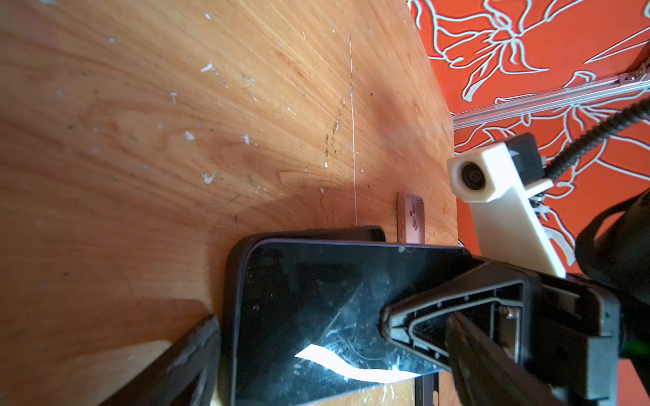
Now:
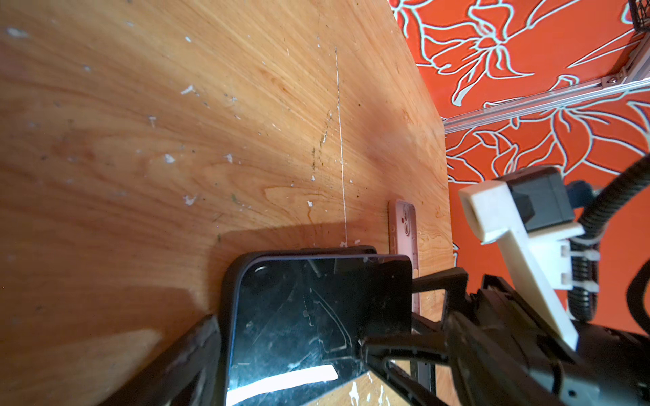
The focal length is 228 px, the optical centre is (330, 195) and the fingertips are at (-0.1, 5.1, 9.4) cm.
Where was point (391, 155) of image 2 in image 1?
[401, 147]
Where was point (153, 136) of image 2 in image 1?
[174, 112]
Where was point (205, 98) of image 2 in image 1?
[224, 77]
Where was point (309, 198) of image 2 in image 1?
[321, 184]
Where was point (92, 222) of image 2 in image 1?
[116, 193]
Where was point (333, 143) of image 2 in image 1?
[346, 131]
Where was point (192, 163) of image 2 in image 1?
[210, 142]
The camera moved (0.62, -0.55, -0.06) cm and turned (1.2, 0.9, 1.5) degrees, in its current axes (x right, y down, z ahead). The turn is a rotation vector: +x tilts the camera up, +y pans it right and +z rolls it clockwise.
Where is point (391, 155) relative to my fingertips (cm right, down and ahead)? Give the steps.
Match in image 1: (401, 147)
Lens distortion: small
Without the rotation = (401, 147) rotated by (-1.2, -0.9, -1.5) degrees = (396, 150)
Disparity in x = 396 − 391 = 5 px, too small to triangulate
Estimated depth ≈ 31.0 cm
Right of the camera ≈ 8.4 cm
Down from the camera ≈ -5.1 cm
From the fingertips = (right, down, depth) − fingertips = (8.4, -5.1, 31.0) − (-0.1, 5.1, 9.4) = (8.5, -10.2, 21.6) cm
If I closed now, would that point be between the fingertips? no
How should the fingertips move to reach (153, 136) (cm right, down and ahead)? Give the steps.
Match in image 1: (174, 112)
Lens distortion: small
Without the rotation = (174, 112) rotated by (-1.2, -0.9, -1.5) degrees = (168, 121)
Disparity in x = 168 − 153 = 15 px
Pixels from centre = 168 − 330 = -162 px
Depth = (focal length × move right − pixels from centre × move ahead) ÷ disparity = (228 × 0.62 − (-162) × (-0.06)) ÷ 15 = (141.36 − 9.72) ÷ 15 = 131.64 ÷ 15 = 8.8 cm
Right of the camera ≈ -6.9 cm
Down from the camera ≈ -2.1 cm
From the fingertips = (right, down, depth) − fingertips = (-6.9, -2.1, 8.8) − (-0.1, 5.1, 9.4) = (-6.8, -7.2, -0.6) cm
If I closed now, would that point be between the fingertips? no
